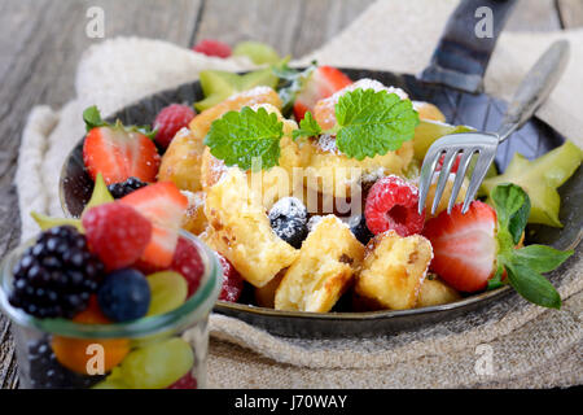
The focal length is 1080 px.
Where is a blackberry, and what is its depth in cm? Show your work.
Pixel: (56, 275)
Opposite edges: (26, 311), (84, 236)
Size in pixels = sqrt((84 - 26)^2 + (311 - 236)^2) = 95 px
Real size: about 2.7 cm
Distance = focal length * real size / size in pixels = 1080 * 2.7 / 95 = 30.7 cm
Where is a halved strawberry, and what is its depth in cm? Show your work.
Pixel: (464, 245)
Opposite edges: (461, 205), (464, 291)
Size in pixels = sqrt((464 - 461)^2 + (291 - 205)^2) = 86 px
Real size: about 3.3 cm
Distance = focal length * real size / size in pixels = 1080 * 3.3 / 86 = 41.4 cm
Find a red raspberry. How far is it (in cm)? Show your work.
Pixel: (117, 234)
Opposite edges: (88, 210), (140, 254)
Size in pixels = sqrt((140 - 88)^2 + (254 - 210)^2) = 68 px
Real size: about 1.9 cm
Distance = focal length * real size / size in pixels = 1080 * 1.9 / 68 = 30.2 cm
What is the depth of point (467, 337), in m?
0.400
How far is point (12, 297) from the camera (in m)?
0.310
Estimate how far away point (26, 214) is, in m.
0.506
